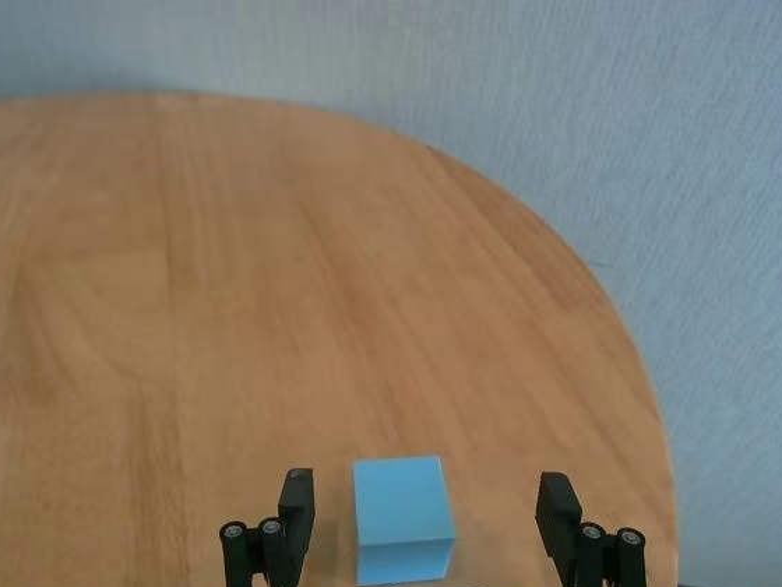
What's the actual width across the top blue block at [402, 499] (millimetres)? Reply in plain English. 29 mm
